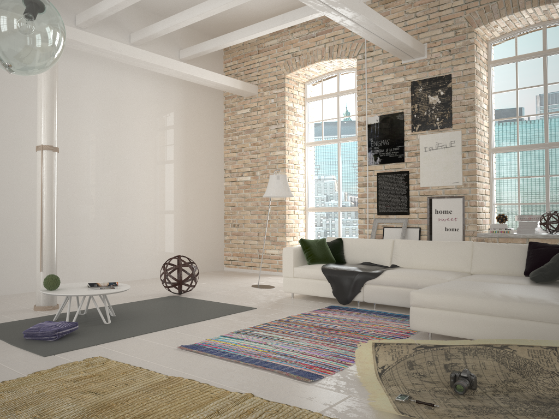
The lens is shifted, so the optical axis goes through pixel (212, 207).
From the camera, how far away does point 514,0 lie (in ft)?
21.4

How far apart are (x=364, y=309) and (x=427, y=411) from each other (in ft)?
9.89

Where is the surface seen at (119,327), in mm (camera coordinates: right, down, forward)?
(-895, 1161, 4703)

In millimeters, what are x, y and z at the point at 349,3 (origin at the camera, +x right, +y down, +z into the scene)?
(1574, -2350, 5604)

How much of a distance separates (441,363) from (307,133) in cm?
675

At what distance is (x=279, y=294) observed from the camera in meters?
6.79

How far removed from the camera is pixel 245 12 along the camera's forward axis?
8.76 m

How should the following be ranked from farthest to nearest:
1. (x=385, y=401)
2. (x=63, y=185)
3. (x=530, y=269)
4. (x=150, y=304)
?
1. (x=63, y=185)
2. (x=150, y=304)
3. (x=530, y=269)
4. (x=385, y=401)

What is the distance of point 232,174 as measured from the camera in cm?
995

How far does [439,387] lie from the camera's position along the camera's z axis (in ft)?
9.90

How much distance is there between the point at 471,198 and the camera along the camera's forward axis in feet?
22.5

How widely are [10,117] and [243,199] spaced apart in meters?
4.63

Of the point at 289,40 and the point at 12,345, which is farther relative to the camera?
the point at 289,40

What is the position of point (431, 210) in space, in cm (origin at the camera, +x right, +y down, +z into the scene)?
(325, 5, 722)

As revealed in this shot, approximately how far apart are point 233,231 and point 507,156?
4951 mm

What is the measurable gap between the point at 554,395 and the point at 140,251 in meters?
6.52

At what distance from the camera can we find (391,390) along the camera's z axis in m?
2.97

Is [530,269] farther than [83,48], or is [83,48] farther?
[83,48]

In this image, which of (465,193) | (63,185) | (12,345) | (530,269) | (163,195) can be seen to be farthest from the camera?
(163,195)

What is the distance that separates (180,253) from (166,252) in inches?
13.4

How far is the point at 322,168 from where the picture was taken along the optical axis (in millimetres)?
9290

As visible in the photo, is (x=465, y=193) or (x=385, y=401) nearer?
(x=385, y=401)

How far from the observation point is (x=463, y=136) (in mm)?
6933
